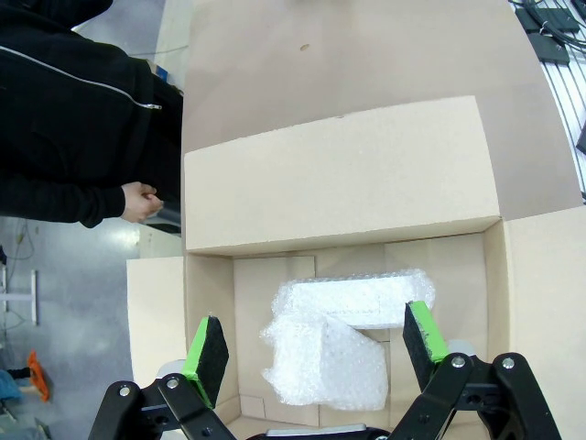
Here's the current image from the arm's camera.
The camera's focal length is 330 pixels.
How far is the spot at pixel column 71, row 425 from where the picture was taken (cm)? Format: JSON
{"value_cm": 191.2}
So is the spot at pixel column 530, row 186 further from the camera than 24 centimeters, would you say? Format: JSON
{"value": true}
If I'm looking through this camera, how far away is the spot at pixel column 554, row 138 (cm)? Format: JSON
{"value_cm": 33.0}
What's the additional depth of the spot at pixel column 164, row 107 compared with the spot at pixel column 61, row 170 (cm)? Format: JSON
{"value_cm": 17.7}
From the spot at pixel column 269, row 352, how far is the spot at pixel column 554, row 138 (cm)? Format: JSON
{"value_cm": 48.8}
Can you tell how far the spot at pixel column 56, row 136 is from the camera (cm)? Format: JSON
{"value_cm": 48.1}
